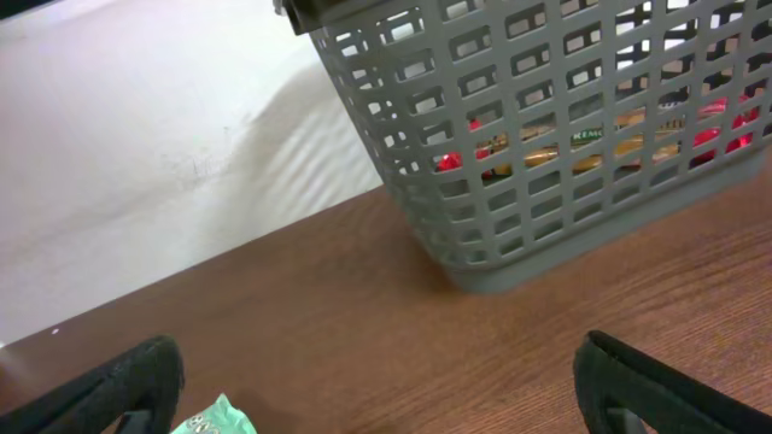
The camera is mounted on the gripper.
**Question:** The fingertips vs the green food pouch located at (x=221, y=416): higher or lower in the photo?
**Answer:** Higher.

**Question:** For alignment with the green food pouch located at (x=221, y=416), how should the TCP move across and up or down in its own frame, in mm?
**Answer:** Left 132 millimetres / down 206 millimetres.

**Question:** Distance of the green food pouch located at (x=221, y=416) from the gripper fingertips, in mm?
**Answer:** 280 millimetres.

